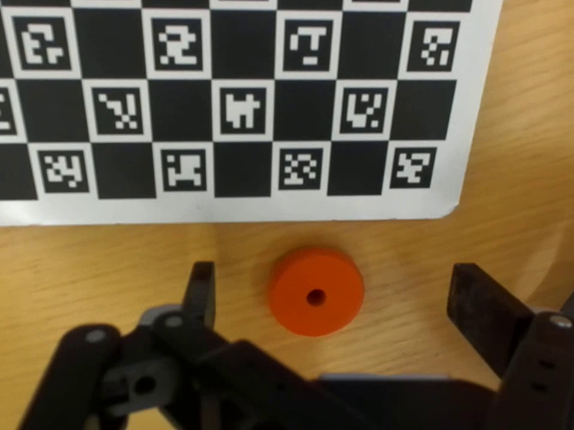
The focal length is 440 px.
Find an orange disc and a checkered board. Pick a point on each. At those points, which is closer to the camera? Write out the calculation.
Orange disc: pixel (317, 282), depth ≈ 16.5 cm
Checkered board: pixel (67, 111), depth ≈ 13.9 cm
Comparison: 13.9 < 16.5
Closer: checkered board
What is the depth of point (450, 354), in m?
0.193
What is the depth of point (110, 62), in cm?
13.4
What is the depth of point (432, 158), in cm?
15.4
